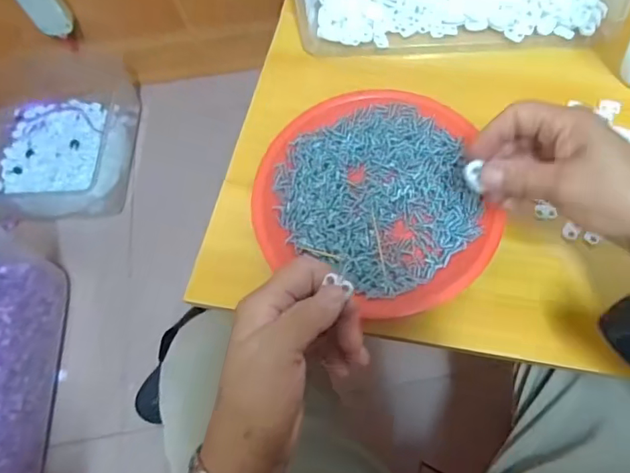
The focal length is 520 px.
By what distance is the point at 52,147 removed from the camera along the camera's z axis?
1.138 metres

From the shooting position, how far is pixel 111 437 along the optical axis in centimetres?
93.8

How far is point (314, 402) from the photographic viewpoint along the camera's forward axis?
486mm

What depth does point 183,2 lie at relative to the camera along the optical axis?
3.113ft

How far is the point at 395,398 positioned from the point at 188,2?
2.532 ft

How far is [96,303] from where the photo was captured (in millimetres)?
1006

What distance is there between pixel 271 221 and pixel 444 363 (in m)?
0.545

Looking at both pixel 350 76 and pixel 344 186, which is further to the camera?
pixel 350 76

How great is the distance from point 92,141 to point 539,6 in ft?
3.052

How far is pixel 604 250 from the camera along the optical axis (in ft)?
1.261

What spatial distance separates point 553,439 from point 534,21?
14.95 inches

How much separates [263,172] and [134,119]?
78.2cm

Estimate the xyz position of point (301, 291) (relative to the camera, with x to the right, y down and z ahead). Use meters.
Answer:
(-0.006, 0.031, 0.308)

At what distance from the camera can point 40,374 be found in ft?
2.957

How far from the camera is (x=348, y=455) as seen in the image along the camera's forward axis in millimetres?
488

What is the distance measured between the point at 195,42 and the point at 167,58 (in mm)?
70

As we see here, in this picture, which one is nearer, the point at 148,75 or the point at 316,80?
the point at 316,80

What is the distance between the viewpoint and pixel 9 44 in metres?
1.149

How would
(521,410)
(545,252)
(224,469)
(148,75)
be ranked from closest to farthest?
(224,469)
(545,252)
(521,410)
(148,75)

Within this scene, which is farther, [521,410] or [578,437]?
[521,410]

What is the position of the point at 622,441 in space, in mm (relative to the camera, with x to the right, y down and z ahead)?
(241, 160, 390)

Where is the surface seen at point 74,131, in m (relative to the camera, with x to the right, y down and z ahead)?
(-0.487, -0.220, 1.138)

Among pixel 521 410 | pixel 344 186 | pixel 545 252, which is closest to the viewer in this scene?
pixel 545 252
